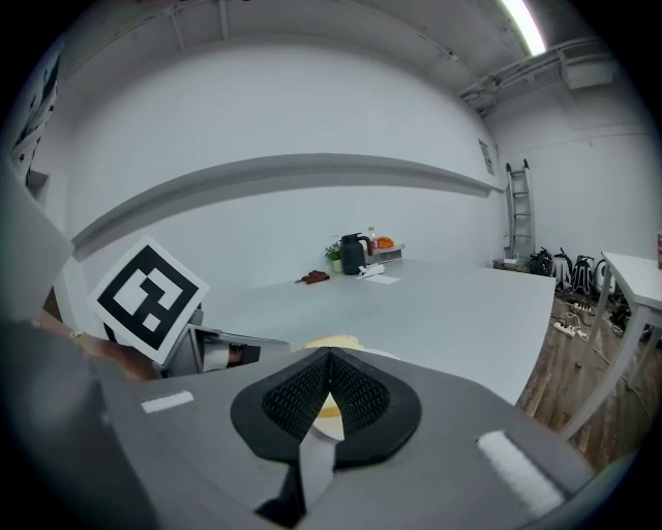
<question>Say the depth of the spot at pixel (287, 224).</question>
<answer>Roughly 36.6 in</answer>
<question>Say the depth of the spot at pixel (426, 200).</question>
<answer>Roughly 49.9 in</answer>
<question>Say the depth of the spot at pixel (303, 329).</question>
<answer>Roughly 15.1 in</answer>
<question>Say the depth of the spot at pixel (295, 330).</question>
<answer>Roughly 15.0 in</answer>
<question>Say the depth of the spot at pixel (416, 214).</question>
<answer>Roughly 48.5 in</answer>
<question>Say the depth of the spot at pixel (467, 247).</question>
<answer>Roughly 60.4 in</answer>
